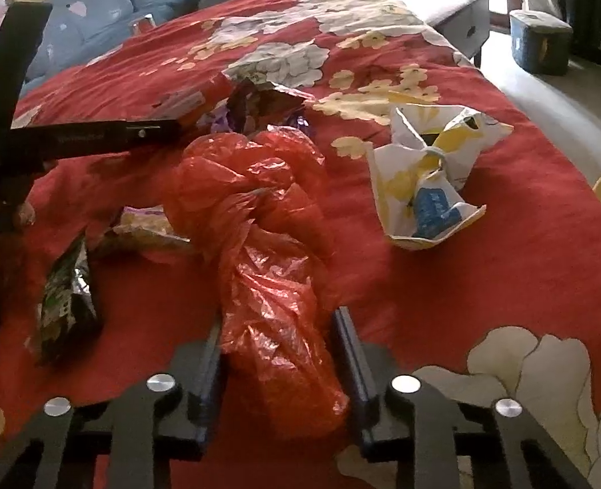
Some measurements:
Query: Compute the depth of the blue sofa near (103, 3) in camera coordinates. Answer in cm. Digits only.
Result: 177.5
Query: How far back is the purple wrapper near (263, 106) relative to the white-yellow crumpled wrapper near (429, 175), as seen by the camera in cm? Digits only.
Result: 5.6
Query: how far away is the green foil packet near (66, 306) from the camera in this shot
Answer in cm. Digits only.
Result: 15.2
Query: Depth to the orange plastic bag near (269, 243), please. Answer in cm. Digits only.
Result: 11.8
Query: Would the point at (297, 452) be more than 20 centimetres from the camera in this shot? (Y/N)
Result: N
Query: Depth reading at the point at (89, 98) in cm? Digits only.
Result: 37.1
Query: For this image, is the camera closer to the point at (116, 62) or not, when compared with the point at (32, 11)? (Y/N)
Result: N
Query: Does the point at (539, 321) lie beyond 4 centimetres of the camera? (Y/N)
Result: Y
